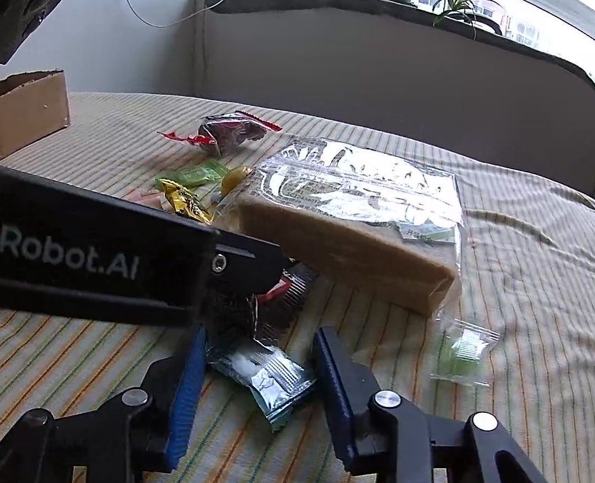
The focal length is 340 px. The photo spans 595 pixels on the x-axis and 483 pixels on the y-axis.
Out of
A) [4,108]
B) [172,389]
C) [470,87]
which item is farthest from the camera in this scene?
[470,87]

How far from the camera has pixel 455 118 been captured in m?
0.65

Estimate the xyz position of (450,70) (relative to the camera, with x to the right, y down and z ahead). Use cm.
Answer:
(33.2, -35.6, 59.3)

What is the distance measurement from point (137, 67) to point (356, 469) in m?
0.73

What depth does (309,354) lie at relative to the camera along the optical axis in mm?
118

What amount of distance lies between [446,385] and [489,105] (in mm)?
703

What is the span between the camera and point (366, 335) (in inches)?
5.11

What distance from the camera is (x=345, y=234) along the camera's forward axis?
0.14m

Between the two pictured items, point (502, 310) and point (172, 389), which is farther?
point (502, 310)

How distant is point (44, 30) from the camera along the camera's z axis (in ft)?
1.06

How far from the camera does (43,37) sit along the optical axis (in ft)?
1.07

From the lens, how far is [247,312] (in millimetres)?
115

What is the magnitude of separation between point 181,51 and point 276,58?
23.2 centimetres

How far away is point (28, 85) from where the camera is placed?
21.2 centimetres

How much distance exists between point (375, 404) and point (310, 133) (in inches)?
10.60

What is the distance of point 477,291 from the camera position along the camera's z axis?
16.1 cm

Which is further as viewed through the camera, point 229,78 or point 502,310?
point 229,78

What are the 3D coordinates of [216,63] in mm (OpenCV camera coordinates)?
(-189, -442, 733)

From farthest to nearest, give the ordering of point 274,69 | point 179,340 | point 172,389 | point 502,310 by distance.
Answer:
point 274,69 > point 502,310 > point 179,340 > point 172,389

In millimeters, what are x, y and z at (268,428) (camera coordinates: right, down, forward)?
(-8, 59, 94)

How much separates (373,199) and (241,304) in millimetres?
76

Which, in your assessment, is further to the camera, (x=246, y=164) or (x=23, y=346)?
(x=246, y=164)

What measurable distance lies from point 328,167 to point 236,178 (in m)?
0.06
